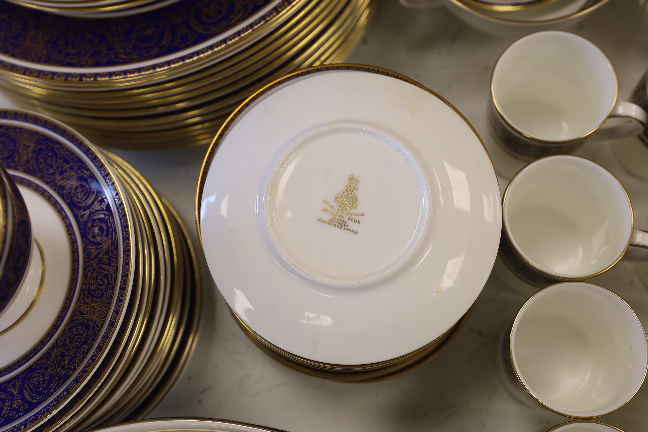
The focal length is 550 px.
The camera sees the cup interior at 567,216 at a depth of 0.310 metres.
In this image, the depth of point 84,313 is roughly 0.240 metres.
From the lens, point 612,45 is about 0.326 metres away.
In camera coordinates, point 332,152 has a depth of 0.245 metres.
